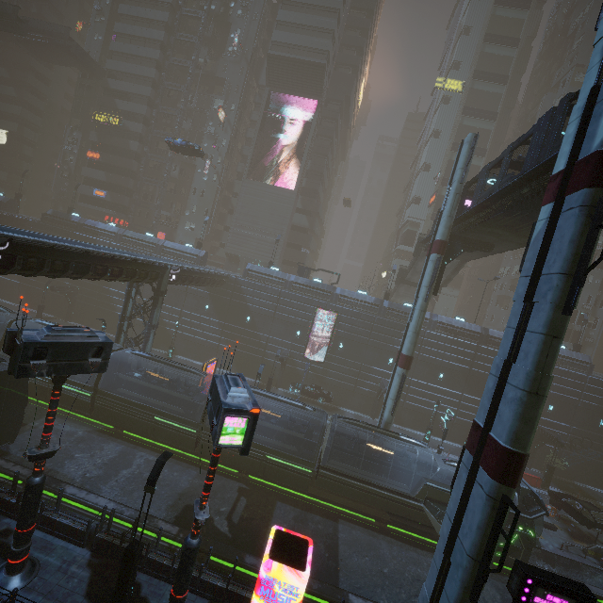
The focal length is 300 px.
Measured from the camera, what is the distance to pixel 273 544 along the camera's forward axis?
34.3ft

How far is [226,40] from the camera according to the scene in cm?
5353

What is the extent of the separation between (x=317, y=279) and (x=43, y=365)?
31372mm

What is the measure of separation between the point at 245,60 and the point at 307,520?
63.0m

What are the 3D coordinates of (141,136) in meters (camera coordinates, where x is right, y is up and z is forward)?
(-26.80, 27.75, 50.59)

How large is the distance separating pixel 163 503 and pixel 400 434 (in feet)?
50.0

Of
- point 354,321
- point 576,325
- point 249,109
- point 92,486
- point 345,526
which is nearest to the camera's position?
point 92,486

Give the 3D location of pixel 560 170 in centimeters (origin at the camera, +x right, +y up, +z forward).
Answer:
(868, 441, 1012)

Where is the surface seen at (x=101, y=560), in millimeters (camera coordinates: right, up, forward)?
(-8363, -10803, 12594)

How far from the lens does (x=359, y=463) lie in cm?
2203

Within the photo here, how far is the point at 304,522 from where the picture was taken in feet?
62.3

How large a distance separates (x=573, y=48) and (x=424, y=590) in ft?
262

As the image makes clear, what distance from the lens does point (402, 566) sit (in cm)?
1769

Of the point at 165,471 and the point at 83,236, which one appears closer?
the point at 165,471

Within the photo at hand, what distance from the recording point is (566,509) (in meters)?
24.4

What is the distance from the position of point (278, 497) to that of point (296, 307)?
21.0 metres

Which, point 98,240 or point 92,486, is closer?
point 92,486

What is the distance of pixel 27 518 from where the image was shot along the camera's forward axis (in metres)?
10.9

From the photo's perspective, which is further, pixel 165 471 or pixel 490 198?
pixel 165 471

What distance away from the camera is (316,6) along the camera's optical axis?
44.2 metres

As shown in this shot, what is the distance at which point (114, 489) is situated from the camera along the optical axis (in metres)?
17.6

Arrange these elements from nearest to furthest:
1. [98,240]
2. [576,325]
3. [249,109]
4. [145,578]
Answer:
[145,578] → [98,240] → [576,325] → [249,109]

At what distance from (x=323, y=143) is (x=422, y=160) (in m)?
19.5
